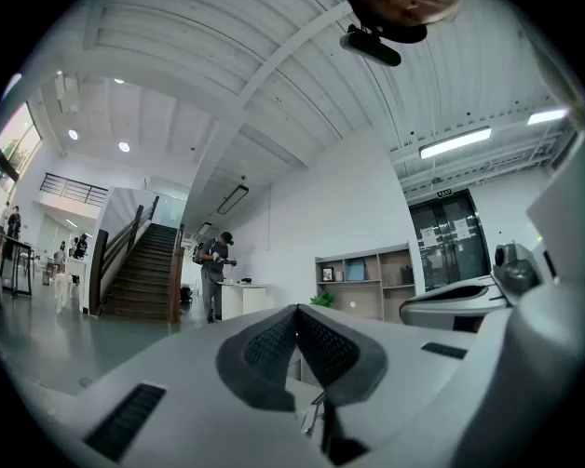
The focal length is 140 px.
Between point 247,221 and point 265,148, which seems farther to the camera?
point 247,221

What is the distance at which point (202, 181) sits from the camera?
2131mm

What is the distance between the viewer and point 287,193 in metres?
2.252

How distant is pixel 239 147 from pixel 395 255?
2.298 m

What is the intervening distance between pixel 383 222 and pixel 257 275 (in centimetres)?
207.8

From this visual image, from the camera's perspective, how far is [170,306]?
1669mm

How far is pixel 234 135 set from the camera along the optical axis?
1404 mm

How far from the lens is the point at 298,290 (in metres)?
1.680

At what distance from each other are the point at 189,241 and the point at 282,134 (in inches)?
222.35

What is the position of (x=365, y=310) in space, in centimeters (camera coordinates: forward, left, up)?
(107.4, -65.1, -68.1)

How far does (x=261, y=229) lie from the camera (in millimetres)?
2585

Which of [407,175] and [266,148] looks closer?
[266,148]

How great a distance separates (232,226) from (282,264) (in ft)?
7.899

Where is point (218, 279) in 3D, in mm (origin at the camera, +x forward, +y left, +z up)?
(2309, 1343, -827)

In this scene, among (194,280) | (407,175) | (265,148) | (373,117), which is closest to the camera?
(373,117)

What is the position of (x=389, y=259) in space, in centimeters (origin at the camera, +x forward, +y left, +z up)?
(103.1, -81.8, -21.1)

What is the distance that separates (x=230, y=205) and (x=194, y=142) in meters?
2.315

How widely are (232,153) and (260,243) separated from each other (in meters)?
1.565

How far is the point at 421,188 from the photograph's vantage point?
242.7cm

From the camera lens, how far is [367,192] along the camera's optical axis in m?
1.301

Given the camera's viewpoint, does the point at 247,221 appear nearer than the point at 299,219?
No

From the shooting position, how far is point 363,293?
112.9 centimetres

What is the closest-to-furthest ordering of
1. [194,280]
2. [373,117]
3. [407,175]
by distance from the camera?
[373,117]
[407,175]
[194,280]
